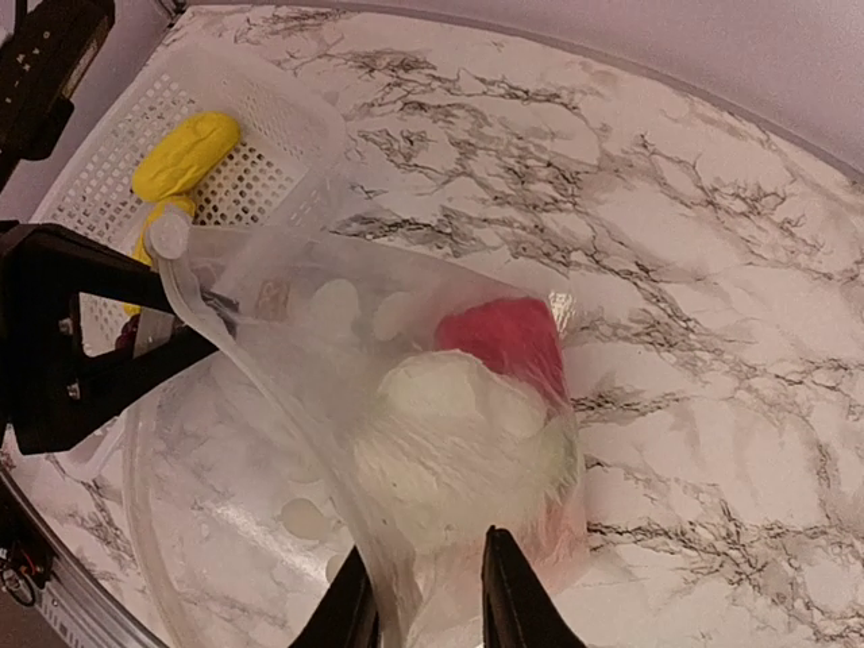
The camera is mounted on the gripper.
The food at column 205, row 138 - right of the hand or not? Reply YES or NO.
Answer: NO
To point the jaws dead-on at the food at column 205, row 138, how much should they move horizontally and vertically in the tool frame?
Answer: left by 8.0 in and up by 2.9 in
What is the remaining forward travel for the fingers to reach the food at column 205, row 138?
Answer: 14.3 in
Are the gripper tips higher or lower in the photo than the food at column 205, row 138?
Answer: lower
